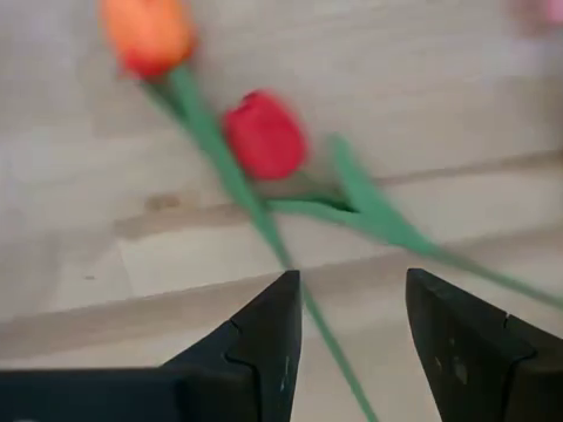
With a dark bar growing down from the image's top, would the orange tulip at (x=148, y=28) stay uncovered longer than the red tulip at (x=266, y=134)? no
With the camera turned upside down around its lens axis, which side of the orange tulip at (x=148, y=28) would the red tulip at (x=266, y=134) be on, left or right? left
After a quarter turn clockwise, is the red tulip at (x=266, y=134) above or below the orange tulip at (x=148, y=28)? below
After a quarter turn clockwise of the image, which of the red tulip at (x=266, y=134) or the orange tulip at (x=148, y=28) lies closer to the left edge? the red tulip
